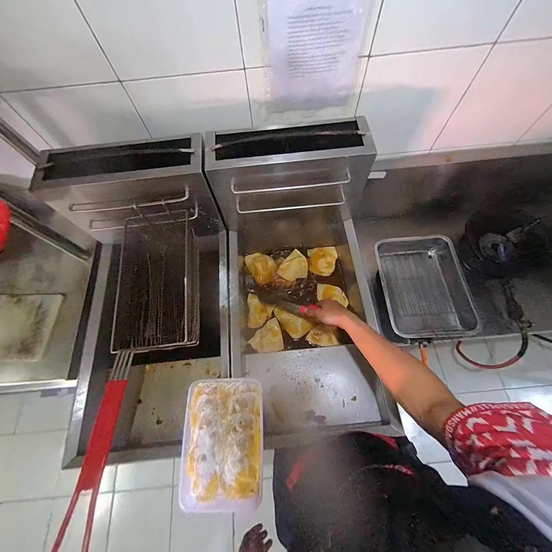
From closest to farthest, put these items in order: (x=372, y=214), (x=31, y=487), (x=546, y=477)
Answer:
(x=546, y=477), (x=372, y=214), (x=31, y=487)

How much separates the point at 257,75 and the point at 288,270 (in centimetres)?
56.6

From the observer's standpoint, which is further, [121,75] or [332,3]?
[121,75]

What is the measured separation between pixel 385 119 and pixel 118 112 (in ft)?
2.883

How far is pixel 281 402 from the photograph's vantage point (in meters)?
0.684

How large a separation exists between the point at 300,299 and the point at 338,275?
16.3 cm

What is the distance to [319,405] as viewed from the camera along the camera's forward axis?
67.9 centimetres

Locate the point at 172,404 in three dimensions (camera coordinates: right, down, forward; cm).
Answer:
(-28.9, 35.6, 70.3)

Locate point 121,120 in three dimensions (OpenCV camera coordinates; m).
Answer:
(-0.426, -0.429, 0.699)

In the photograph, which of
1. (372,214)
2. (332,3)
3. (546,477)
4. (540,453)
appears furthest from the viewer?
(372,214)

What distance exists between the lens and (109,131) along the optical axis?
2.361ft

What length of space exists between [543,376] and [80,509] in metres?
2.446

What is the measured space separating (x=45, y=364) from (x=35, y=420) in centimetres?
119.6

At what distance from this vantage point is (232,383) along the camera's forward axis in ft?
1.998

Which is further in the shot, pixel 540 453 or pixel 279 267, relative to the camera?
pixel 279 267

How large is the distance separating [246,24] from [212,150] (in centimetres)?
25.5

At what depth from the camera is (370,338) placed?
554 millimetres

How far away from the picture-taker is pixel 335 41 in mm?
566

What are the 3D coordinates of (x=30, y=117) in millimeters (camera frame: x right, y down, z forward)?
(-639, -412, 659)

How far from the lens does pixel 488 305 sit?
1.002 m

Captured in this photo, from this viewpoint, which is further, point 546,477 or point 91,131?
point 91,131

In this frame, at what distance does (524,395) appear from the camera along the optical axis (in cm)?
137.0

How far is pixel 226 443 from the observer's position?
555 millimetres
